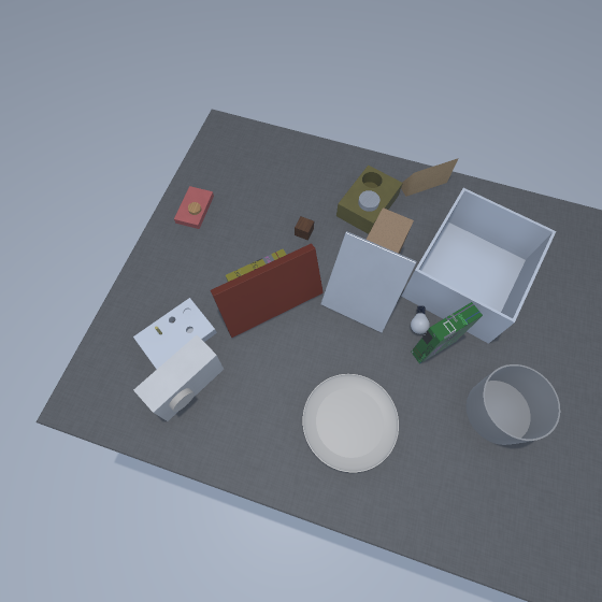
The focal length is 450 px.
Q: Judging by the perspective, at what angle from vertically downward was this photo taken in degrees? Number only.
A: 24
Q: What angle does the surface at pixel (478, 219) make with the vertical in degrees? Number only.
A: 0
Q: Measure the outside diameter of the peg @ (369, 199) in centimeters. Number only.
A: 4
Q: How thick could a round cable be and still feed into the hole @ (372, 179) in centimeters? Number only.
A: 4
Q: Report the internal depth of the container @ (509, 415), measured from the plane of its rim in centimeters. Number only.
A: 7
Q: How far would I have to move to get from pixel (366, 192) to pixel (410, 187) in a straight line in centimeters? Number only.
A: 9
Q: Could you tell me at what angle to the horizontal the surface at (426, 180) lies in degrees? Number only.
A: 90
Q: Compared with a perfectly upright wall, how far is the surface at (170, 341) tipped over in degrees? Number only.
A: 90
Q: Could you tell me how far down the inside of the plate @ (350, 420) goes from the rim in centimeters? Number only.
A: 1
